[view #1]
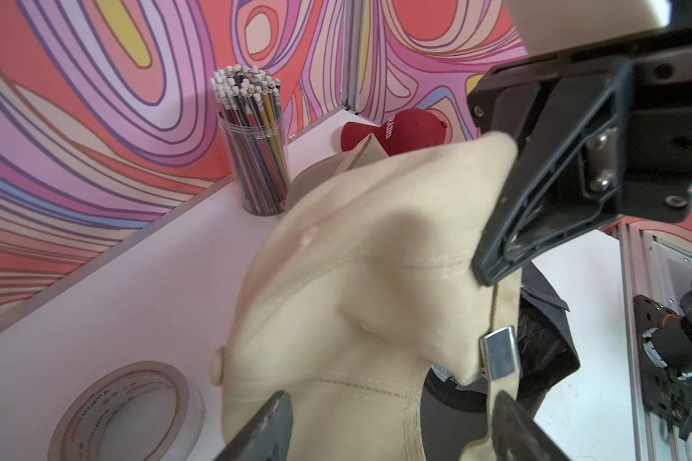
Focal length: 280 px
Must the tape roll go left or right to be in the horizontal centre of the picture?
right
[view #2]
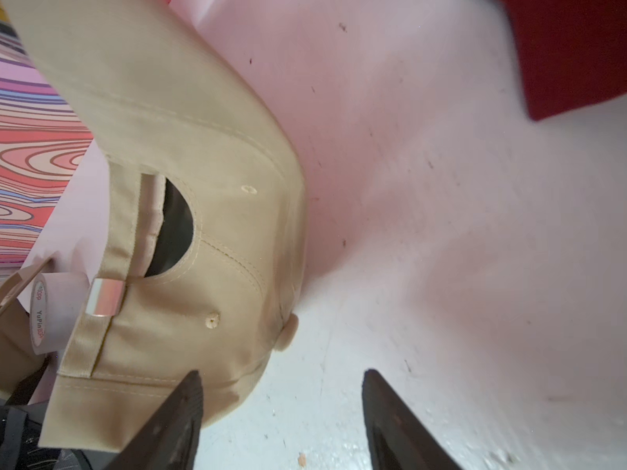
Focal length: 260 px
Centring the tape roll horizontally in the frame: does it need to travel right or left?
right
